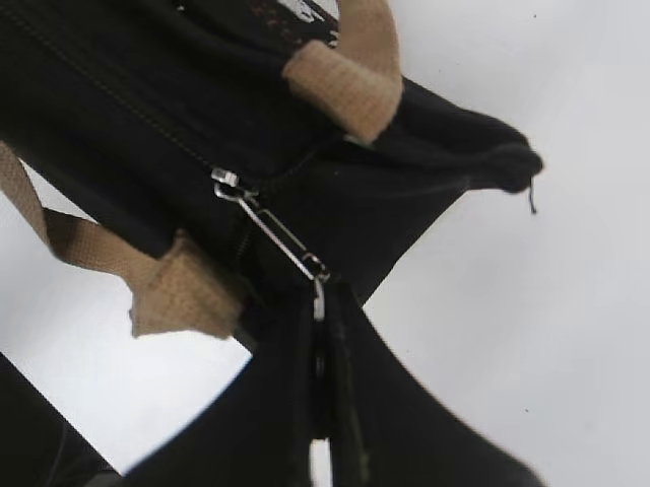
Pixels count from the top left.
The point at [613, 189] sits 283mm from the camera.
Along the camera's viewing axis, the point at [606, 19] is 270mm out.
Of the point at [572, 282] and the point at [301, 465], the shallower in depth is the point at [301, 465].
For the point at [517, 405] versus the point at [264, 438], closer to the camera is the point at [264, 438].
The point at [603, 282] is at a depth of 290mm.
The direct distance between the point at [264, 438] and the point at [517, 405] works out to 281mm.
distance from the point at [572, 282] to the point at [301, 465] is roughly 275mm
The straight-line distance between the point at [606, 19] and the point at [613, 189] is 92mm.
